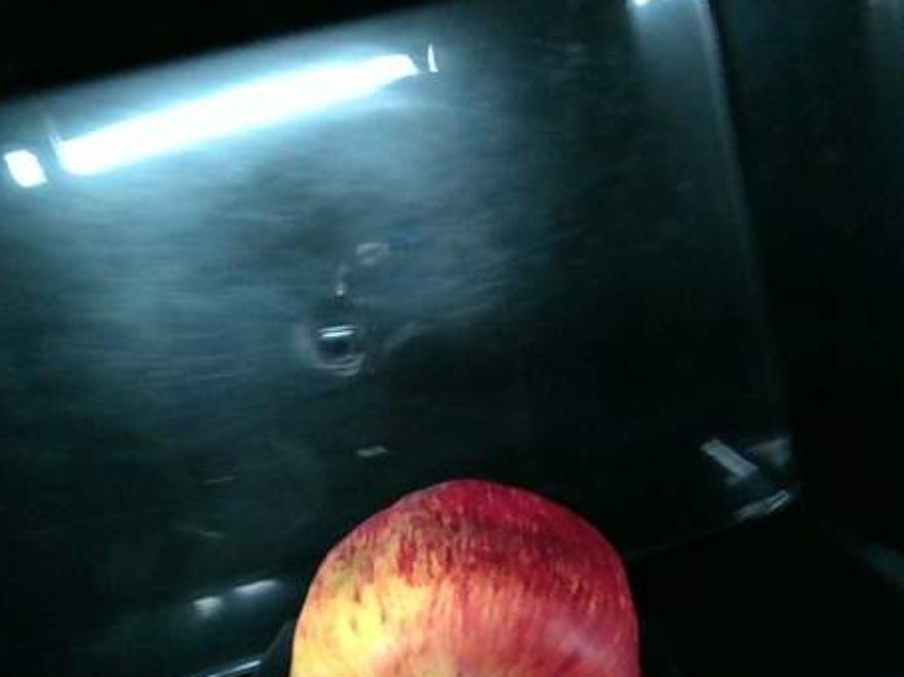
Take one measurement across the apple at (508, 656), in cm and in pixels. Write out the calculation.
Real span ≈ 5.8 cm
Edge pixels: (293, 656), (638, 656)
Span in pixels = 638 - 293 = 345 px
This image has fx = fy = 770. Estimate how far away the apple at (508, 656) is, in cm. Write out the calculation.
Distance from the camera = focal length · real span / span in pixels = 770 · 5.8 / 345 = 12.9 cm
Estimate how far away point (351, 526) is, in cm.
28.1
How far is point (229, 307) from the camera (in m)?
0.259
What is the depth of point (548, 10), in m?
0.256
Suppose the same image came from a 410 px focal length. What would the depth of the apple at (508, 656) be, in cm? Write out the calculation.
Distance from the camera = focal length · real span / span in pixels = 410 · 5.8 / 345 = 6.9 cm
